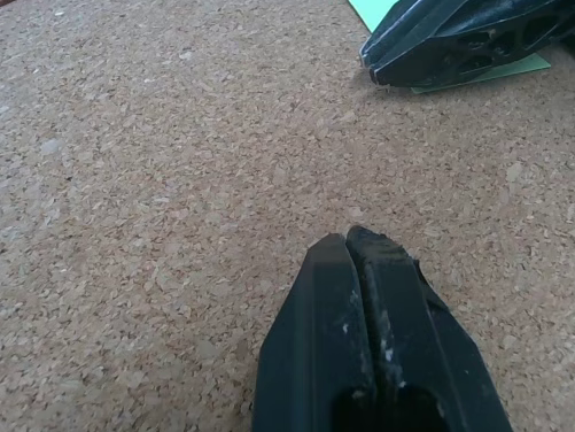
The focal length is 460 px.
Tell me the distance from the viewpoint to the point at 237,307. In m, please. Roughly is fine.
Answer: 0.10 metres
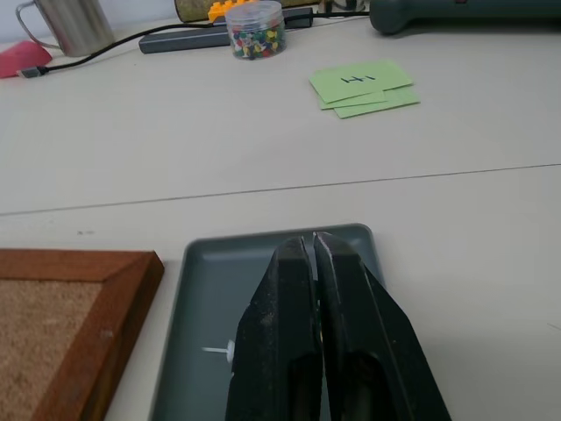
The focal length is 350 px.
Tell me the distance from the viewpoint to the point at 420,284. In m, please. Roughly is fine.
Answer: 0.15 metres
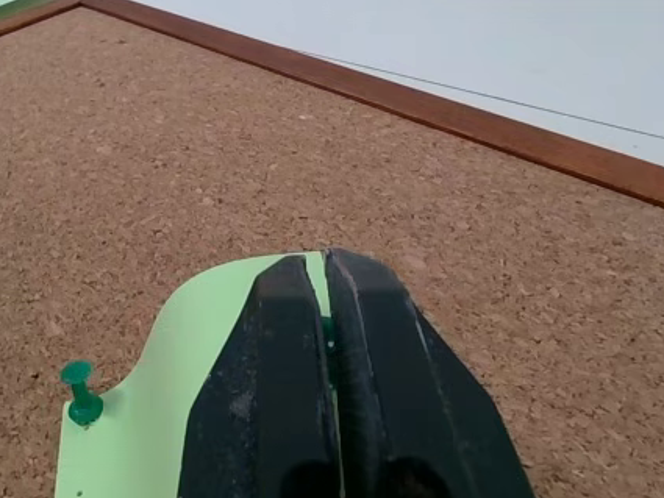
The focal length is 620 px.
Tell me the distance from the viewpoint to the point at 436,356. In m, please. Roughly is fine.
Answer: 0.07 metres
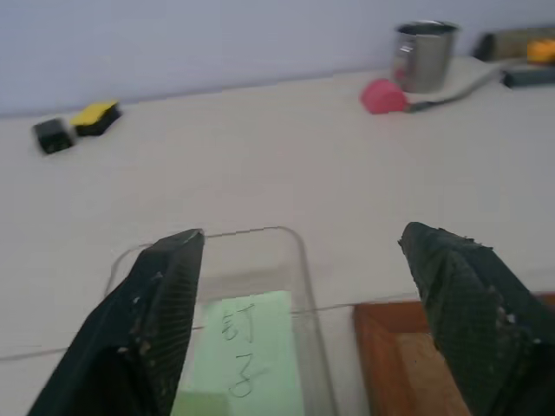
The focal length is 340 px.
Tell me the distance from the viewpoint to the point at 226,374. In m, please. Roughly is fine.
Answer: 0.18 metres
